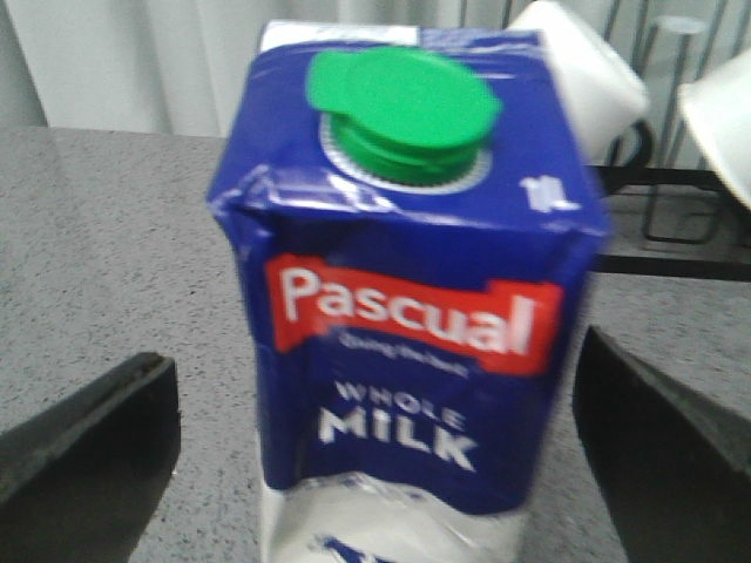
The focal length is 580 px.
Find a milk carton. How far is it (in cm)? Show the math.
Position in the image: (403, 194)
Opposite edges: (243, 293), (581, 293)
Size in the image = 581 - 243 = 338 px
Real size: about 6.4 cm
Depth = focal length * real size / size in the image = 580 * 6.4 / 338 = 11.0 cm
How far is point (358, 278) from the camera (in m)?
0.111
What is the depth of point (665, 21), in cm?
41.7
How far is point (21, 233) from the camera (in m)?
0.430
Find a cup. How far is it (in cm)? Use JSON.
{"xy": [603, 94], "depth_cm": 29.8}
